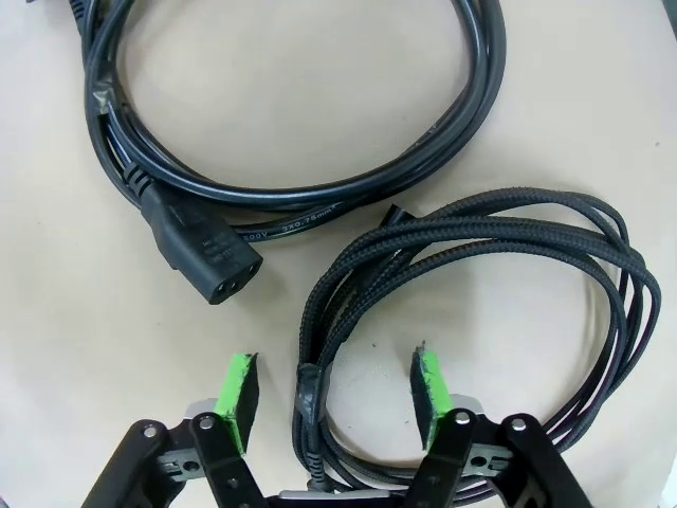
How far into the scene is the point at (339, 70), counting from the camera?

About 13.0 cm.

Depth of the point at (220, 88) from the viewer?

About 13.0 cm.

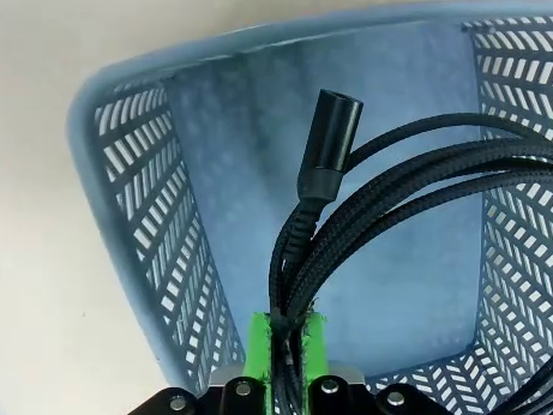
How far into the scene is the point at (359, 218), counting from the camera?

About 13.0 cm.

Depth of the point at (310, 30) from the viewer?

About 13.6 cm.

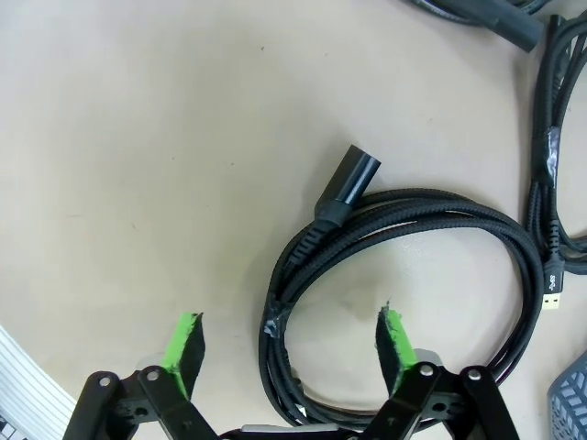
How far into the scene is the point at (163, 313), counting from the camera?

About 16.1 cm.

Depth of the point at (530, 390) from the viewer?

About 19.9 cm.

